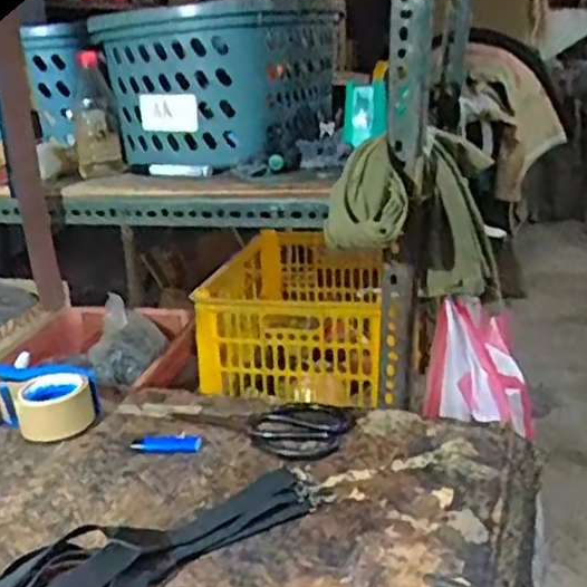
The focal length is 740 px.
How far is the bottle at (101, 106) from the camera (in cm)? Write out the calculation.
Edge pixels: (84, 49), (103, 177)
Real size ≈ 17.9 cm
Apparent size = √((103 − 84)² + (177 − 49)²) = 129 px
Distance = focal length × real size / apparent size = 740 × 17.9 / 129 = 102.7 cm
